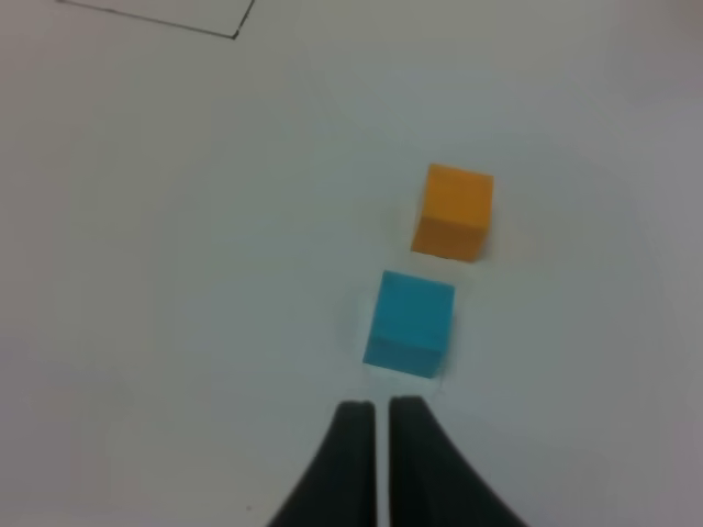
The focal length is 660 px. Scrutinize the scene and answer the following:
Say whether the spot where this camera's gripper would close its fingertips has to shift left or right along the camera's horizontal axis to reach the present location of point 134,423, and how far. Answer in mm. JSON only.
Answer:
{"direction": "left", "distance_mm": 113}

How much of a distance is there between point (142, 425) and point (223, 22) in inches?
12.82

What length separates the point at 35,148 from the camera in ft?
1.417

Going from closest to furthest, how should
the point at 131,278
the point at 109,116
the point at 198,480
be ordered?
the point at 198,480, the point at 131,278, the point at 109,116

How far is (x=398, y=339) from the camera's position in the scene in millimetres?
342

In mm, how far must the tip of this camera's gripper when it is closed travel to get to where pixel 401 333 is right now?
225

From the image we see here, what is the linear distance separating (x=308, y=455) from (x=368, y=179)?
192mm

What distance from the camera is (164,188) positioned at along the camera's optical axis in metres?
0.423

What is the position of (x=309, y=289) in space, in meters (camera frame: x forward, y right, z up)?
(0.392, -0.024, -0.013)

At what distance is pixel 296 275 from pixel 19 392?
15.9 cm

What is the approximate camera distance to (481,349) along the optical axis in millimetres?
381

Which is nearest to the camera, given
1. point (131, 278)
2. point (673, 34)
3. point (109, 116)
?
point (131, 278)

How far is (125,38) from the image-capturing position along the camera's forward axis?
1.634 ft

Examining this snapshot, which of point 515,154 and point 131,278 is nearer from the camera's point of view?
point 131,278

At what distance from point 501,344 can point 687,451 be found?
0.361ft

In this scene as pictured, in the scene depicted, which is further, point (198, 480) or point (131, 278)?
point (131, 278)

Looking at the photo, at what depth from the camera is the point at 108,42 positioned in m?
0.495

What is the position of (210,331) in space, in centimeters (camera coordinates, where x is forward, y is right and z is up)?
(37.0, -7.7, -3.5)

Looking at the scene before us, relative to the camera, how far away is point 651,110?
0.509 metres

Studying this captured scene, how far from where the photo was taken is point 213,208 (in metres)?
0.418

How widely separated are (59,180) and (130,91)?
0.089 metres

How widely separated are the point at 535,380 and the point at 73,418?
0.809 ft

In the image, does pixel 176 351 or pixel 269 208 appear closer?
pixel 176 351

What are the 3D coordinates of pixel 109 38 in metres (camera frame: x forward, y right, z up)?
(0.496, -0.178, 0.170)

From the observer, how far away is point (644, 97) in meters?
0.517

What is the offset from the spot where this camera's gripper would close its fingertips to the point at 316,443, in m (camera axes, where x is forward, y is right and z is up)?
(0.221, -0.021, -0.059)

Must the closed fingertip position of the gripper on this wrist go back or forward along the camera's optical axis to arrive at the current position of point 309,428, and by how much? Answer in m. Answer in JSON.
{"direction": "forward", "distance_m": 0.225}
